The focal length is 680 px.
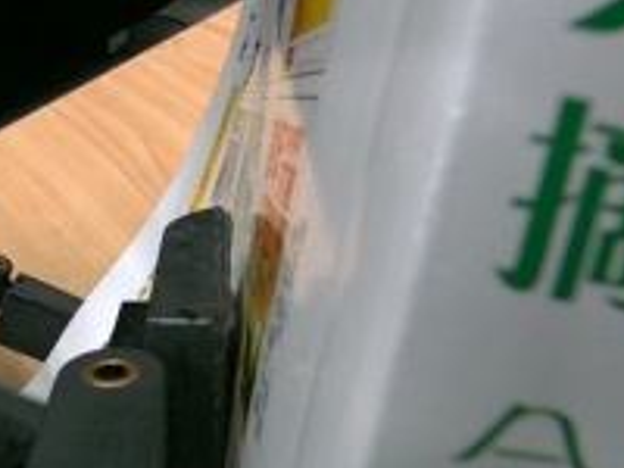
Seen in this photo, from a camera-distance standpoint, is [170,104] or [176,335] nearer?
[176,335]

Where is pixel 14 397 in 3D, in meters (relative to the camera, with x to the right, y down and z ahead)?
(-0.075, 0.042, 0.164)

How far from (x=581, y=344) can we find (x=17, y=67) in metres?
1.467

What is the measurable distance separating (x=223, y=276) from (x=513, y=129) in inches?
2.41

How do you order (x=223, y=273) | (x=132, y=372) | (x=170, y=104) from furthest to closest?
1. (x=170, y=104)
2. (x=223, y=273)
3. (x=132, y=372)

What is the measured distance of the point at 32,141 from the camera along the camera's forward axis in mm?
361

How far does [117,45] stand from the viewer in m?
1.546

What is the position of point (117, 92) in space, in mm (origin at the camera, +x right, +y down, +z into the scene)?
(-115, -84, 388)

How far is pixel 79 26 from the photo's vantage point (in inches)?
54.36

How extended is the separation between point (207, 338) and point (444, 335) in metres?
0.046

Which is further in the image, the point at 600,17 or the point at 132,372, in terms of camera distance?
the point at 132,372

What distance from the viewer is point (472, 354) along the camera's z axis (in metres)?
0.042

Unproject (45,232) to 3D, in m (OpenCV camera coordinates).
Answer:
(-0.125, -0.001, 0.307)

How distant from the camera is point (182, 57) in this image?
40.8 cm

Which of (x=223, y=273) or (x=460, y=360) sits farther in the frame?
(x=223, y=273)

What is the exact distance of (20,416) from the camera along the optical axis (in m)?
0.163

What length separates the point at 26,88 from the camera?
4.509ft

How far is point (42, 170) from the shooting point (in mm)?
341

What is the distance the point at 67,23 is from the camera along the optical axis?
135.6 centimetres

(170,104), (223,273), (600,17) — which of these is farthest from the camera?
(170,104)

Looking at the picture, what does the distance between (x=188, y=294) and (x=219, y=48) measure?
0.347m
